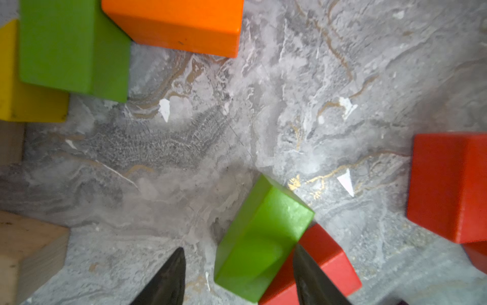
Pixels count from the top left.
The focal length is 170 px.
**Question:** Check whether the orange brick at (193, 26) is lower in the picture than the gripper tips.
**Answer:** no

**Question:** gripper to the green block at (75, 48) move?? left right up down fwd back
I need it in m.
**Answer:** left: 0.067 m, up: 0.094 m and forward: 0.019 m

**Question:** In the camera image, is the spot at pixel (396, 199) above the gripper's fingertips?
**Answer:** yes

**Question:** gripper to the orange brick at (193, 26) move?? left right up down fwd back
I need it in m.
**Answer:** left: 0.019 m, up: 0.101 m and forward: 0.025 m

